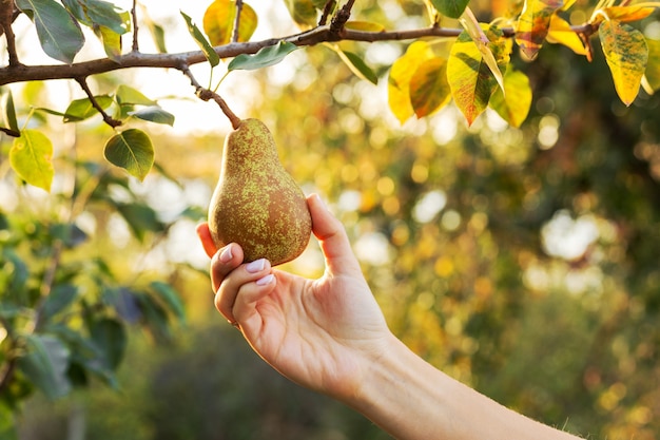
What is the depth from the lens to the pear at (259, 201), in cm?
75.0
